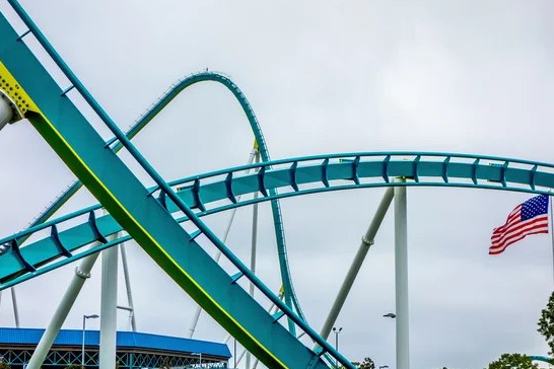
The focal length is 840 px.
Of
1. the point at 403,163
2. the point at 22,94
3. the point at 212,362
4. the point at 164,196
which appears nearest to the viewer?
the point at 22,94

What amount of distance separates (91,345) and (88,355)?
2189mm

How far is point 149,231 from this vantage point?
13.6 metres

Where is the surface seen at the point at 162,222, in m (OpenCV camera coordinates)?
(-1.87, 0.62, 13.78)

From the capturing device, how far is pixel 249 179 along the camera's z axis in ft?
67.4

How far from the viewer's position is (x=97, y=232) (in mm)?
18584

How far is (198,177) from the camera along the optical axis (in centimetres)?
1962

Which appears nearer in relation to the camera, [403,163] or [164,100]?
[403,163]

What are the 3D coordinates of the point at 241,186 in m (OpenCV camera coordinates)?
(-0.85, 0.04, 20.51)

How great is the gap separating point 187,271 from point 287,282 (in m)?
22.3

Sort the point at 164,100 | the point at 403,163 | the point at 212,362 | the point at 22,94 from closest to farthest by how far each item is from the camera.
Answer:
the point at 22,94 → the point at 403,163 → the point at 164,100 → the point at 212,362

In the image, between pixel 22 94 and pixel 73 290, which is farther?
pixel 73 290

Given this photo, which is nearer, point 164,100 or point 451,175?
point 451,175

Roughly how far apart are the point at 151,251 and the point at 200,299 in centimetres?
115

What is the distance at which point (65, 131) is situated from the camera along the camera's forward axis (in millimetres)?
13008

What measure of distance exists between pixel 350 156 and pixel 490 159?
4484 millimetres

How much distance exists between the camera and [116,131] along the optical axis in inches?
522

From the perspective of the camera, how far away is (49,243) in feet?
58.1

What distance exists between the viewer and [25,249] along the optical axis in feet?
57.5

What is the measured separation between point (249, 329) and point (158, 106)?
2142 cm

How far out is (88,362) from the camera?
55.3 m

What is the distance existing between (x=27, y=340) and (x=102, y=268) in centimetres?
3240

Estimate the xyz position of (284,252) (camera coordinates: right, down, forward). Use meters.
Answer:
(0.33, 2.93, 36.03)
